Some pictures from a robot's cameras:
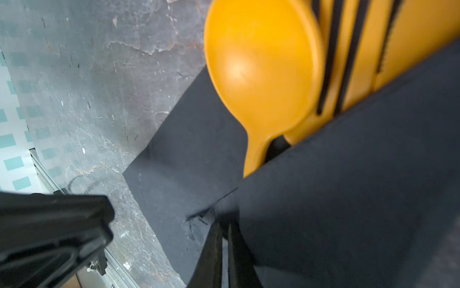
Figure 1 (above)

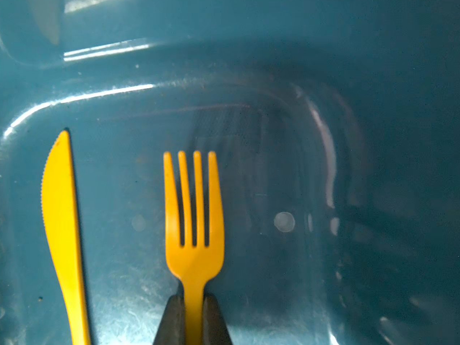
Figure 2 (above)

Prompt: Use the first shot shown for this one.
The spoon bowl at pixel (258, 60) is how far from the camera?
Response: ~5.3 centimetres

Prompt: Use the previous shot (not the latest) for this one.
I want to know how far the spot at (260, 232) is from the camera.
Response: ~7.7 centimetres

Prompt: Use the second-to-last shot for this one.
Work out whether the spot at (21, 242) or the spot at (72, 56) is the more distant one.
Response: the spot at (72, 56)

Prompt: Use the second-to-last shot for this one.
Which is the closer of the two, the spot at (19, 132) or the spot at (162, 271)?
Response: the spot at (162, 271)

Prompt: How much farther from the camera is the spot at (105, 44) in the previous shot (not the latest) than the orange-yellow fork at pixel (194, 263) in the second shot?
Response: 2.6 centimetres

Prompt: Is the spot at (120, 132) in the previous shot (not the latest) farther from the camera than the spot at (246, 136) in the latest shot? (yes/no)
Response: yes

